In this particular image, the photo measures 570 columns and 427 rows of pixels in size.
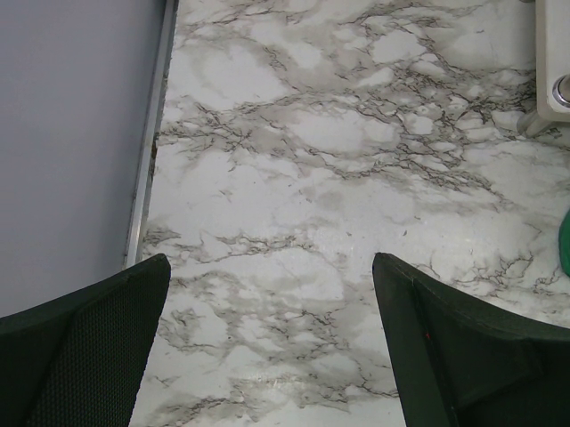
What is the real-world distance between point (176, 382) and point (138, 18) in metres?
0.406

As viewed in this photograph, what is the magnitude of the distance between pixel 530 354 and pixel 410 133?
13.50 inches

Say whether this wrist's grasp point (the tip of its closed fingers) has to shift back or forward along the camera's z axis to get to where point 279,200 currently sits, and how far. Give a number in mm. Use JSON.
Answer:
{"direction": "forward", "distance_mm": 219}

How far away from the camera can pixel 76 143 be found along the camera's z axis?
12.62 inches

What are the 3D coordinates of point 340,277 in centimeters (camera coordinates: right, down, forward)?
(5.2, 5.8, 34.6)

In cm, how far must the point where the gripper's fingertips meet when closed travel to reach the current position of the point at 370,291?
21.7

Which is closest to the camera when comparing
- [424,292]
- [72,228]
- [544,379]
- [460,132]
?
[544,379]

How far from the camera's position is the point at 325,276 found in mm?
348

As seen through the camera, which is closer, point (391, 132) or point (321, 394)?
point (321, 394)

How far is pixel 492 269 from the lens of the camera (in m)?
0.332

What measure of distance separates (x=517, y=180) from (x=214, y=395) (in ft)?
1.205

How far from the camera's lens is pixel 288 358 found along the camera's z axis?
337 millimetres

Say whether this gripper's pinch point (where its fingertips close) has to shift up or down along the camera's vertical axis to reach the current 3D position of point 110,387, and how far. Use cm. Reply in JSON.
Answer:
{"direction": "down", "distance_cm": 3.0}

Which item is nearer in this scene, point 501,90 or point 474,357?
point 474,357

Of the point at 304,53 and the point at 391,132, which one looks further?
the point at 304,53

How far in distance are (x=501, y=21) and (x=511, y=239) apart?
242mm

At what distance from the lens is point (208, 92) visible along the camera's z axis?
0.402m

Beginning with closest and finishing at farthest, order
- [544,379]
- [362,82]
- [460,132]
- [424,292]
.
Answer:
[544,379] → [424,292] → [460,132] → [362,82]

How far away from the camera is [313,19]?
0.406m

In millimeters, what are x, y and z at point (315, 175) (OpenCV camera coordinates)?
(29, -45, 369)

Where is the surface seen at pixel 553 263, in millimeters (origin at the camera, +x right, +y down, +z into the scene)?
(251, 43, 327)

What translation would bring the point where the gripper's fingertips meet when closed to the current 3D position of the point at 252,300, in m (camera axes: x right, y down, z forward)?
(-0.029, 0.064, 0.202)

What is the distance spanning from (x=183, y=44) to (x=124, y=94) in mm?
98

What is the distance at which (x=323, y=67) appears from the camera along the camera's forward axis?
392 mm

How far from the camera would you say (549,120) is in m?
0.306

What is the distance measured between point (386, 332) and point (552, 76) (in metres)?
0.300

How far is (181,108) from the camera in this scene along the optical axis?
0.403m
